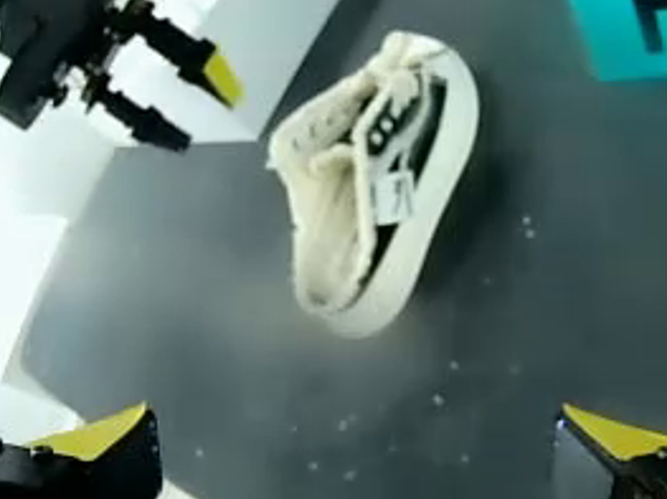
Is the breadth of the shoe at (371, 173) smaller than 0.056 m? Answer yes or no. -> no
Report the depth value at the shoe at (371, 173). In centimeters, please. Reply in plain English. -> The estimated depth of the shoe at (371, 173) from the camera is 35.9 cm.
